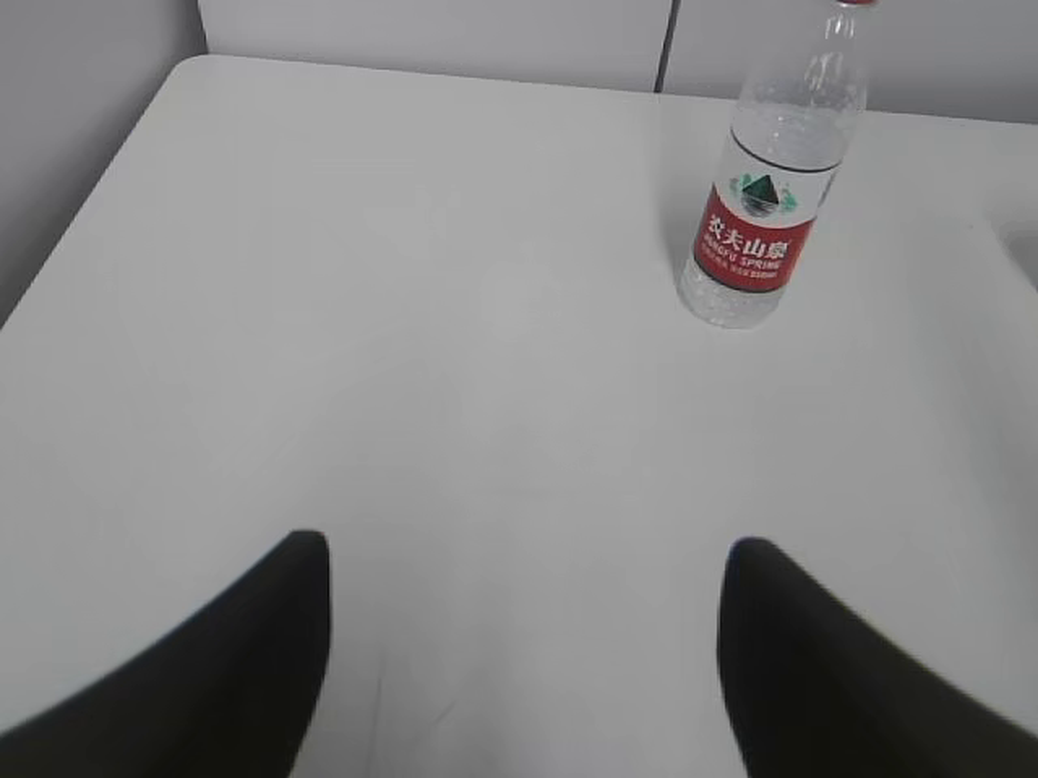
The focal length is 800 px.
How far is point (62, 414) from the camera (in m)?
0.403
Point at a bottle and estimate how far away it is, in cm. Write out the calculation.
Pixel: (802, 101)
Edges: (728, 135), (833, 179)
Size in pixels = √((833 − 728)² + (179 − 135)²) = 114 px
Actual size ≈ 5.7 cm
Depth = focal length × actual size ÷ size in pixels = 800 × 5.7 ÷ 114 = 40.0 cm
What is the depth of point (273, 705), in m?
0.095
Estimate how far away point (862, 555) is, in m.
0.380
